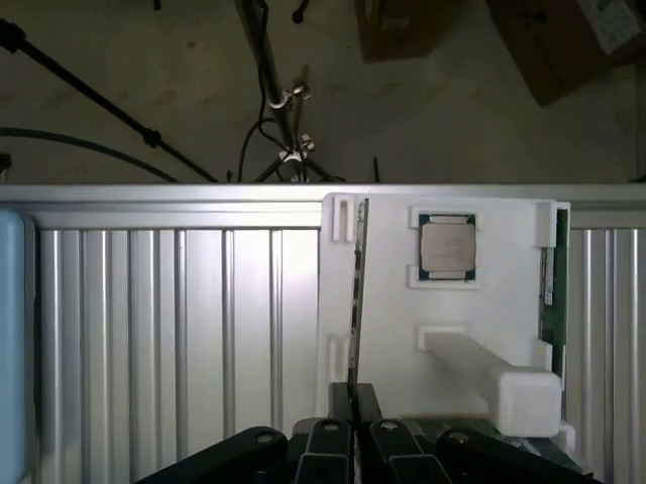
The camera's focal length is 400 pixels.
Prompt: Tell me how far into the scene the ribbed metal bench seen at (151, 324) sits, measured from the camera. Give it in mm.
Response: 324 millimeters

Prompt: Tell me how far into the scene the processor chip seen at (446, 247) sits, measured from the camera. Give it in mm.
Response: 307 millimeters

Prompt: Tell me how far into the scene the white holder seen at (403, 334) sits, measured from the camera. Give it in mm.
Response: 317 millimeters

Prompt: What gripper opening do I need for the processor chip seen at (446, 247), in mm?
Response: 44 millimeters

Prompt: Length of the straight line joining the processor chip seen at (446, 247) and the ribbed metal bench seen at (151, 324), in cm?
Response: 24.5 centimeters

